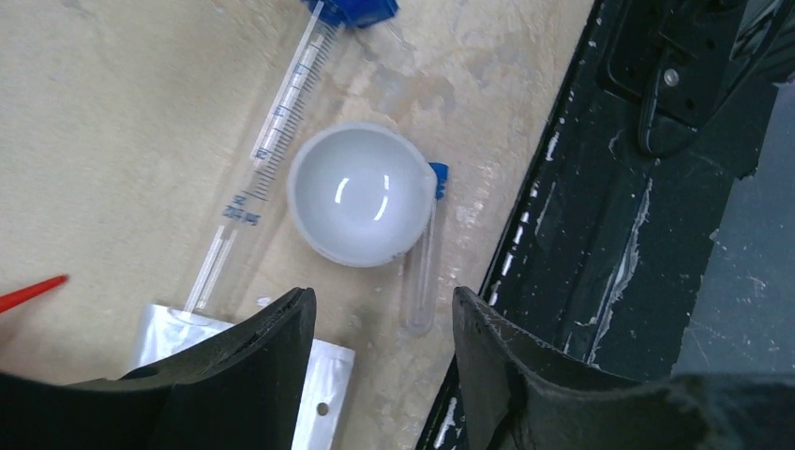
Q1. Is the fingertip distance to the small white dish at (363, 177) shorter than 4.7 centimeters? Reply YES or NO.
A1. NO

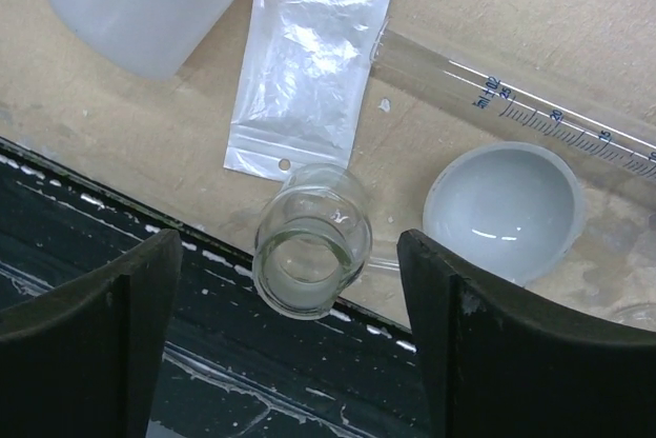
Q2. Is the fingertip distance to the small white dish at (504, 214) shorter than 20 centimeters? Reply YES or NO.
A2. YES

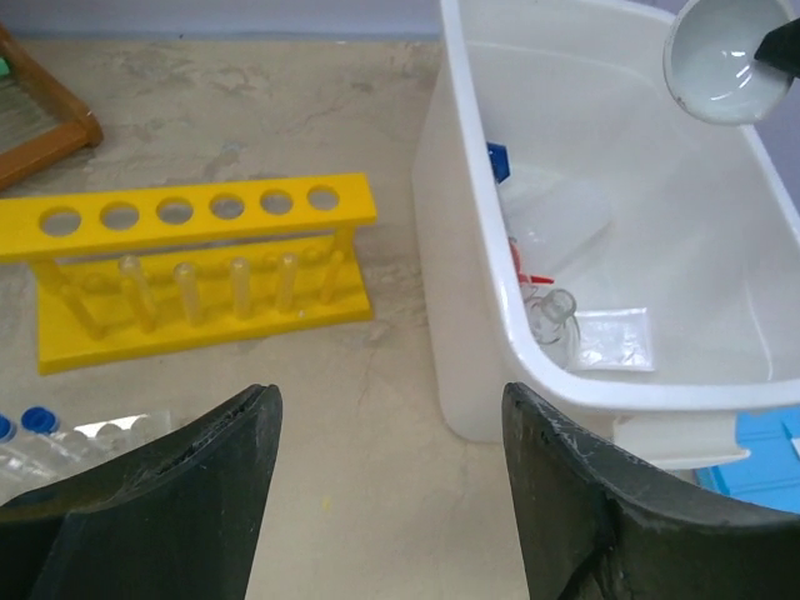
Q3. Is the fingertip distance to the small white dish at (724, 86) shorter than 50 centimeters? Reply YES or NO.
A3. YES

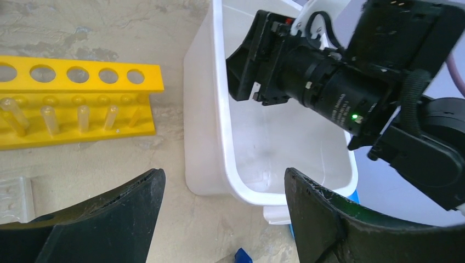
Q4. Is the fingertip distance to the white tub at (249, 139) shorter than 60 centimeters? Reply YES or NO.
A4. YES

